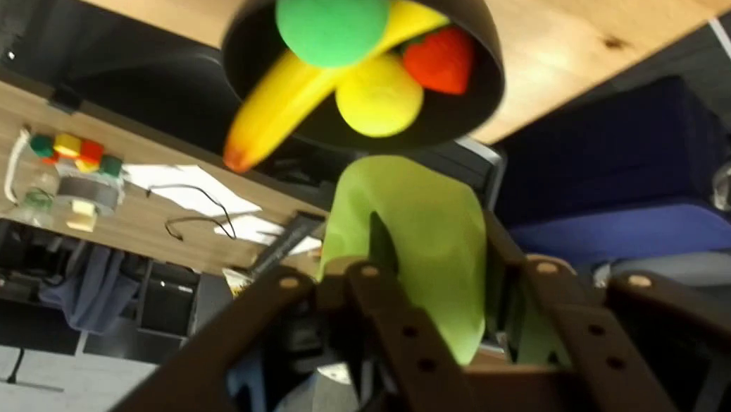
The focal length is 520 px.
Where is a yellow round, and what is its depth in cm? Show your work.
Location: (382, 97)
Endpoints: (348, 124), (410, 75)
Span in pixels = √((410 − 348)² + (124 − 75)²) = 79 px
Physical span ≈ 5.2 cm
Depth = focal length × physical span ÷ span in pixels = 520 × 5.2 ÷ 79 = 34.2 cm
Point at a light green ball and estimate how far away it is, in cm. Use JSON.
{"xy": [427, 214], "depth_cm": 15.5}
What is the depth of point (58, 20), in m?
0.83
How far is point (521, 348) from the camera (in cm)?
12.1
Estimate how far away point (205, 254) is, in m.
1.50
